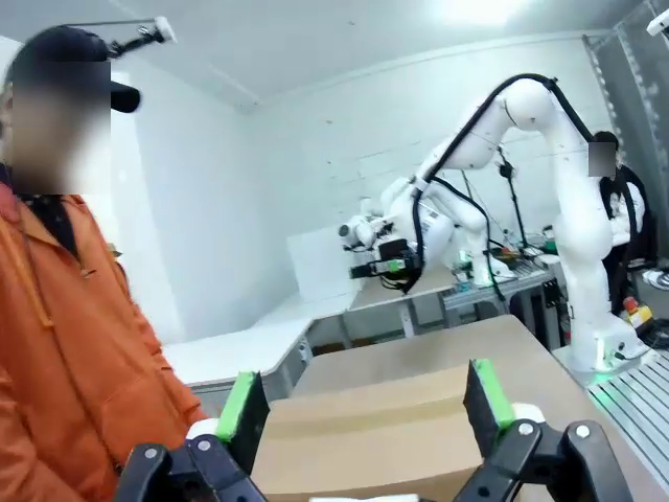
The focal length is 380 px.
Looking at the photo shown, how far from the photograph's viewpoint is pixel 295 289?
3535mm

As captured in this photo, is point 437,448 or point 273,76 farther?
point 273,76

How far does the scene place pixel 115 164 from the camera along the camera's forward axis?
168.1 centimetres

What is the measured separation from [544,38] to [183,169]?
317.4 centimetres

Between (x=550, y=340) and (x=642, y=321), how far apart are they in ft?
3.895

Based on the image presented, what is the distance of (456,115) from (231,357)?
2.621m

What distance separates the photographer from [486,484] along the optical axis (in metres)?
0.071

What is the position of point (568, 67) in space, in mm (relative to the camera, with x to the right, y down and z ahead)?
(2091, -1693, 2639)

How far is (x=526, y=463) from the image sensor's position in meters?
0.075

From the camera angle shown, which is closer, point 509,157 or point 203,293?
point 203,293

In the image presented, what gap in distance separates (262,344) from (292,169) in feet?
6.916

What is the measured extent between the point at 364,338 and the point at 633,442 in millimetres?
2971

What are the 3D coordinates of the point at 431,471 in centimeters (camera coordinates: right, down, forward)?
(9.9, 21.9, 33.7)

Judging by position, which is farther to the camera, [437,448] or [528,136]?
[528,136]

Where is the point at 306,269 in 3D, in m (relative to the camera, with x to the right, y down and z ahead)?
(-0.170, 0.077, 2.335)

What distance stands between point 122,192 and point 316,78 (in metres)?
1.892

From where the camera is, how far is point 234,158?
2854 mm

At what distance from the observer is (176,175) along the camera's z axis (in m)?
2.075

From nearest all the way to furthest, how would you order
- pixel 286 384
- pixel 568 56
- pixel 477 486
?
pixel 477 486 < pixel 286 384 < pixel 568 56

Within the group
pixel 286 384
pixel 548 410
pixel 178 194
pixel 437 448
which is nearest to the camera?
pixel 437 448

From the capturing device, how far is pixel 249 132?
317.8 cm

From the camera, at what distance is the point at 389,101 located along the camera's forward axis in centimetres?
296.8

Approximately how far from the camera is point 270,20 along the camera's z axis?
187.1 centimetres
